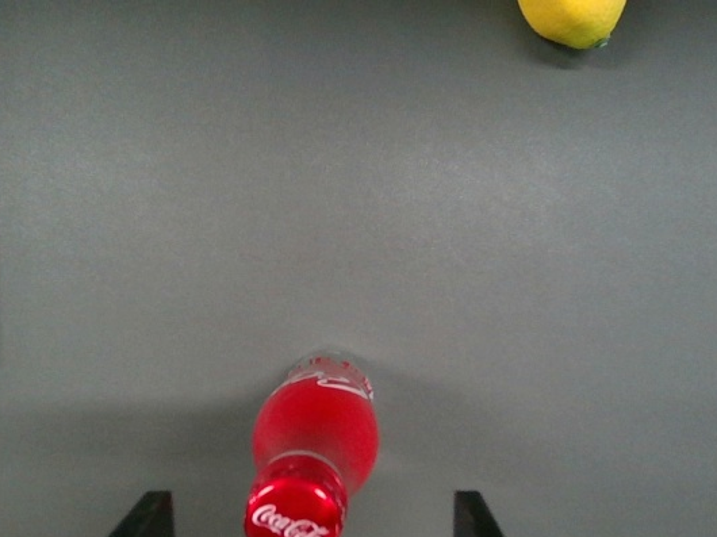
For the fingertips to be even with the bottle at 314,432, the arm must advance 0.044 m.
